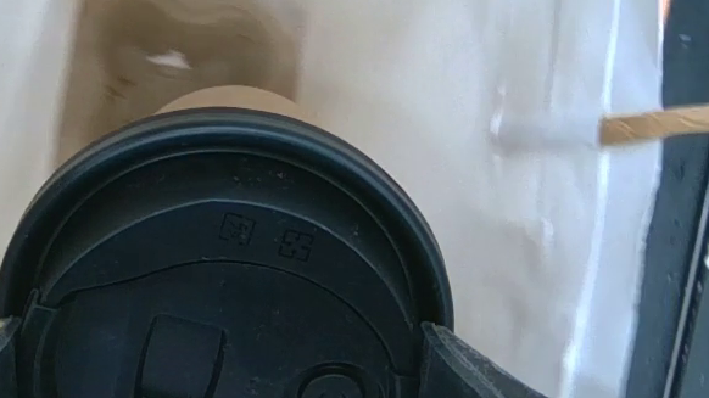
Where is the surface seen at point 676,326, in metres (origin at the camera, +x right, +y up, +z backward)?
(0.152, -0.062, -0.403)

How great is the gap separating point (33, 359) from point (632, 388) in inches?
13.28

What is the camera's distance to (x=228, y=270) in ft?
0.430

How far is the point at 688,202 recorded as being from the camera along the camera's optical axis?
413 mm

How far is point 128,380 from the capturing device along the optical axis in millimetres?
134

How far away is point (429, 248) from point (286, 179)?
0.095ft

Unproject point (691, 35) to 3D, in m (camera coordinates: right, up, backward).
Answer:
(0.164, 0.080, -0.427)

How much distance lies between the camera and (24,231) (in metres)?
0.132

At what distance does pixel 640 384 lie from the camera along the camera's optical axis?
1.317 feet

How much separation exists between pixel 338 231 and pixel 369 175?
0.043ft

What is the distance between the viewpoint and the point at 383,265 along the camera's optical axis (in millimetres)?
138

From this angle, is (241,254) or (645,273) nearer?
(241,254)

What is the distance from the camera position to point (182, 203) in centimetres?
12.7

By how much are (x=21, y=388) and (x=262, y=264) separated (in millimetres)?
48

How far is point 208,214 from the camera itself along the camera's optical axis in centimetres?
12.8
